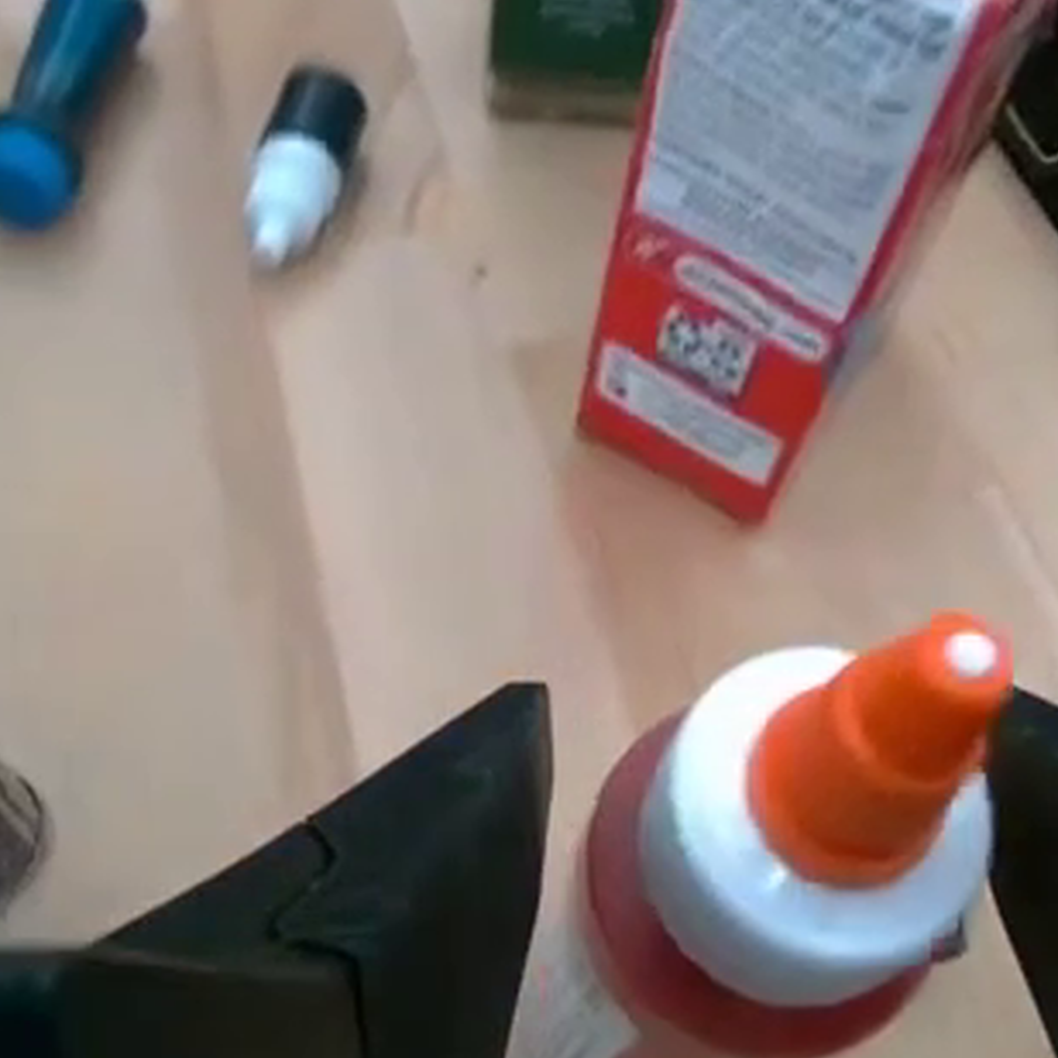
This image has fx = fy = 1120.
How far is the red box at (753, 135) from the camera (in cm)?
15.4
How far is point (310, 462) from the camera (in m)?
0.207
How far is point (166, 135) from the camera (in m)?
0.243
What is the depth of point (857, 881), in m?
0.087
